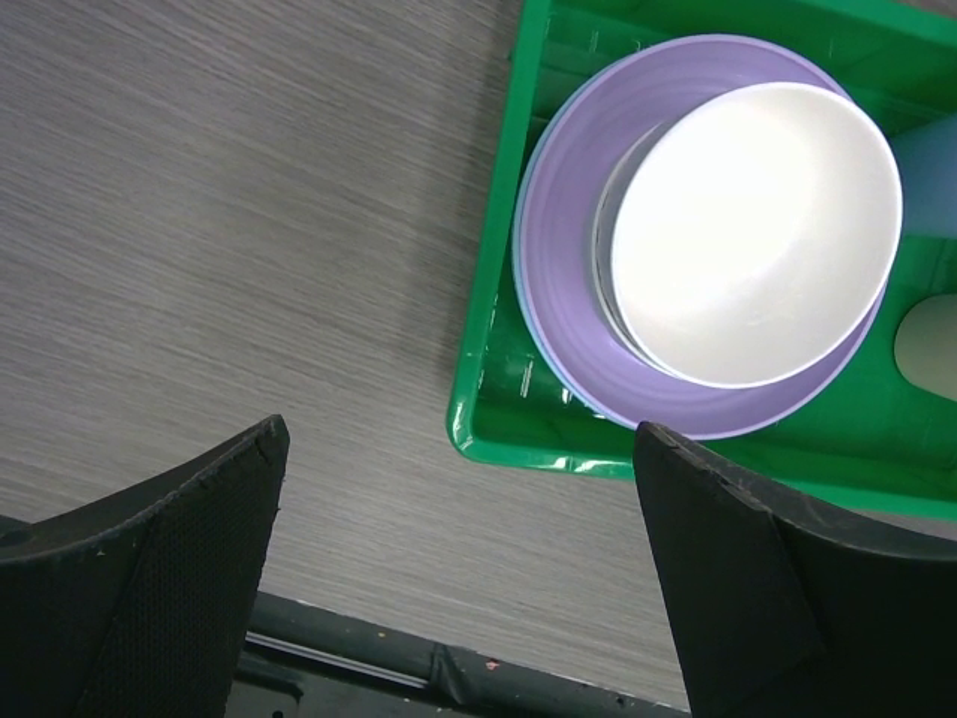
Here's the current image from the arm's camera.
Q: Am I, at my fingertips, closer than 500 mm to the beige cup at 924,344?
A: Yep.
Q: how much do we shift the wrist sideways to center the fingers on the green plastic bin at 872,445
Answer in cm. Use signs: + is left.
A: -26.0
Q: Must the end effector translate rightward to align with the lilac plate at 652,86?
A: Yep.
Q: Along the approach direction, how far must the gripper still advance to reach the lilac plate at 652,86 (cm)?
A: 21.0
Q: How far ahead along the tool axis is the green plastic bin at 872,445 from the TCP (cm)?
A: 11.7
